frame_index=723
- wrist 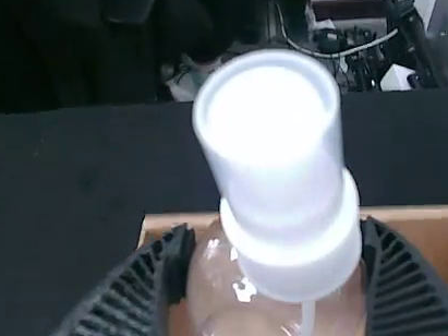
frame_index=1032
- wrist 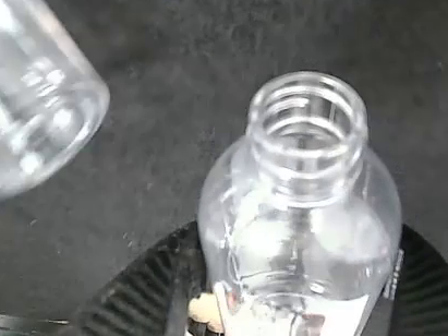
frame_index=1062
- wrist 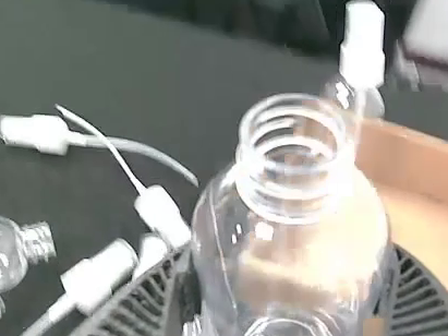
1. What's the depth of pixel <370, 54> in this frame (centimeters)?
29.4
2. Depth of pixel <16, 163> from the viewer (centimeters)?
37.7
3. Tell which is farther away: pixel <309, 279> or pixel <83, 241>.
pixel <83, 241>
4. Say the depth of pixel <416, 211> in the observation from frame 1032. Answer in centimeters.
16.7
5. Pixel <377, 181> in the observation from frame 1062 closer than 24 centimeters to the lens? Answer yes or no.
no
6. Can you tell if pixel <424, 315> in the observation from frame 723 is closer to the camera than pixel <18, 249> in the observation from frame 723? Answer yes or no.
yes
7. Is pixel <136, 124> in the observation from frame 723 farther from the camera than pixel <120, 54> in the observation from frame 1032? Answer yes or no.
yes
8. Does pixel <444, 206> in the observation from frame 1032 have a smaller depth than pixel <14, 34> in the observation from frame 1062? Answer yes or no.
yes
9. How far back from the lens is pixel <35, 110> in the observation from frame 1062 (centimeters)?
41.6
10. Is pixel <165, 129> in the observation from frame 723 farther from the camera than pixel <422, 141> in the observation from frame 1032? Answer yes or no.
yes
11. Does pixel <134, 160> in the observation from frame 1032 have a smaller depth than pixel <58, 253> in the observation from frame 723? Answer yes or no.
yes
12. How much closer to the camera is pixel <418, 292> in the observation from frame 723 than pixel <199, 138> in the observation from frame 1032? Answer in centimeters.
5.7
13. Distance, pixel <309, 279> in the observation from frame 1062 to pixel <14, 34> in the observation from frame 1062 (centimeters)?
45.4
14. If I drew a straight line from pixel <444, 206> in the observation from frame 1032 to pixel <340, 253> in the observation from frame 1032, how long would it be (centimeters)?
7.5
